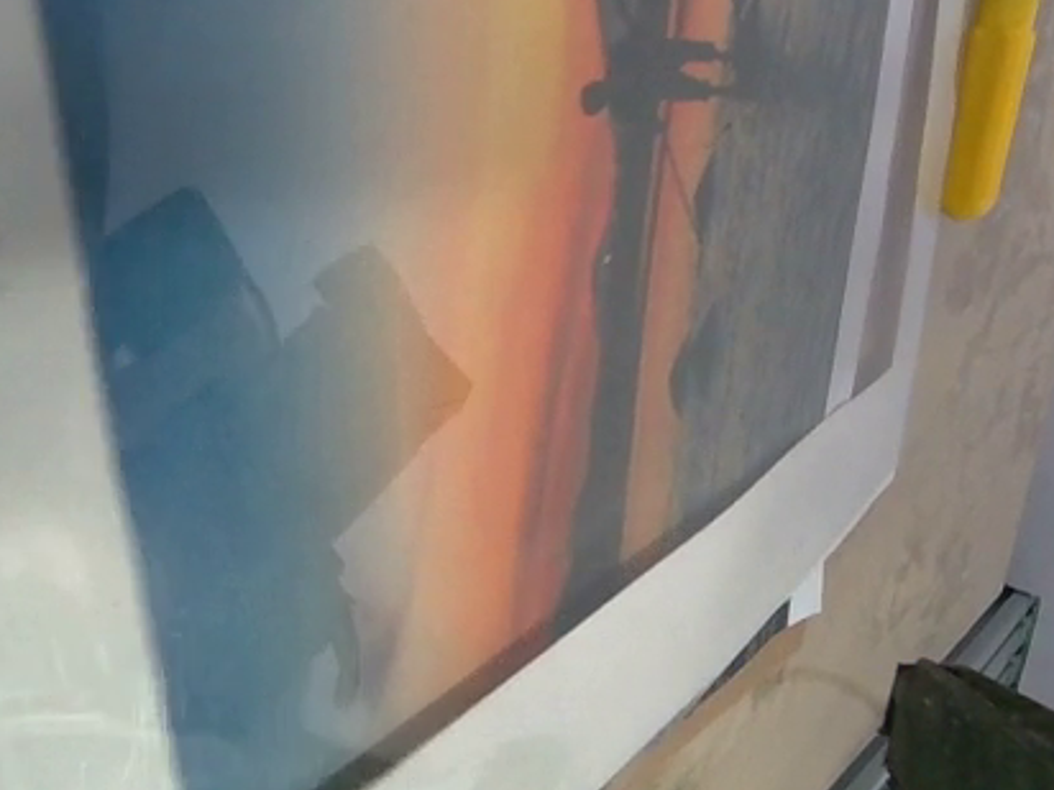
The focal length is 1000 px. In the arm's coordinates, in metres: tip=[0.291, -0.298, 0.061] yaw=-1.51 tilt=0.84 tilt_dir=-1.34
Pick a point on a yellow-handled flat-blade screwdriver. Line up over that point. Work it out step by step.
Yellow-handled flat-blade screwdriver: at (996, 62)
Spot straight below the gripper: (165, 573)
Gap right in the picture ≈ 0.282 m
Gap up in the picture ≈ 0.055 m
Picture right, in the arm's axes = (cos(yaw), sin(yaw)) = (cos(-1.51), sin(-1.51)) = (0.061, -0.998)
Picture up, in the arm's axes = (-sin(yaw), cos(yaw)) = (0.998, 0.061)
Move = gap right × picture right + gap up × picture up = 0.282 × (0.061, -0.998) + 0.055 × (0.998, 0.061) = (0.072, -0.278) m
New position = tip + move = (0.291, -0.298) + (0.072, -0.278) = (0.363, -0.576) m
Distance to move = √(0.072² + (-0.278)²) = 0.287 m
Lined up to begin with (within 0.02 m)? 0.287 ≥ 0.02, so no
